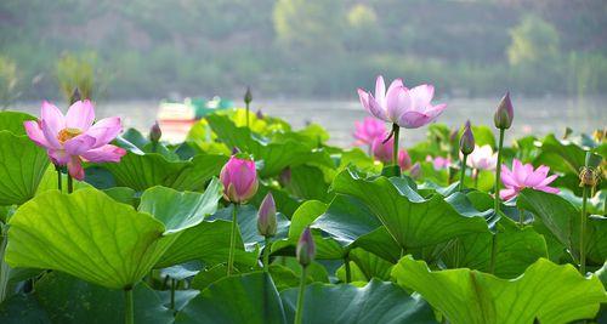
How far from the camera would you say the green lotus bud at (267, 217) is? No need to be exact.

2.7 metres

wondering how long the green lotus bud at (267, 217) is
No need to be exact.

0.1 metres

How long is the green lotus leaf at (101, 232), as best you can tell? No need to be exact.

0.4 metres

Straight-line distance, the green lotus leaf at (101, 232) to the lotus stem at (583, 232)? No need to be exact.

1.0 metres

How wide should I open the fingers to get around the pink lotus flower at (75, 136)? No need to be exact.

0.2 metres

